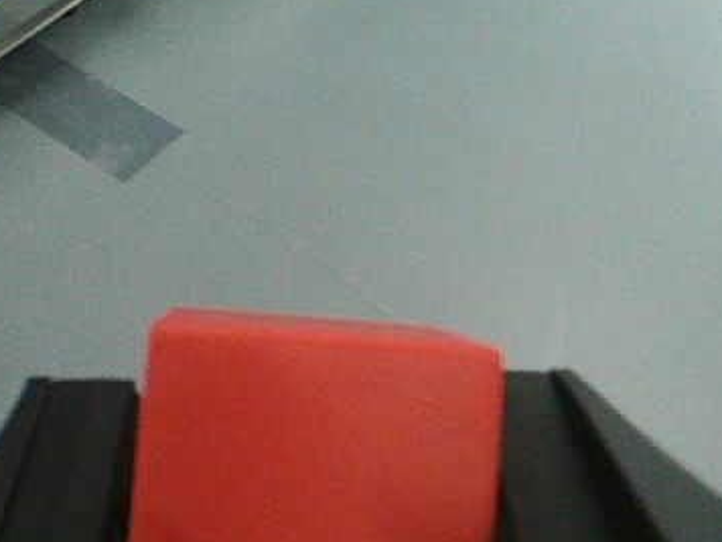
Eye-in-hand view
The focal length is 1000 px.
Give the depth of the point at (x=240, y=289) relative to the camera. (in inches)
52.3 in
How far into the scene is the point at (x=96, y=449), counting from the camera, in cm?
11.5 cm
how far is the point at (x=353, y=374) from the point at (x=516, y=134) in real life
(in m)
1.423 m
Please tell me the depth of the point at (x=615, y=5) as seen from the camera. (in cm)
167.4 cm
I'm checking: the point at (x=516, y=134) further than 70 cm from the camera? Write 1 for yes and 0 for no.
1
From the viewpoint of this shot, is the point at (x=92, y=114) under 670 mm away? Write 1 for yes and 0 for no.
0
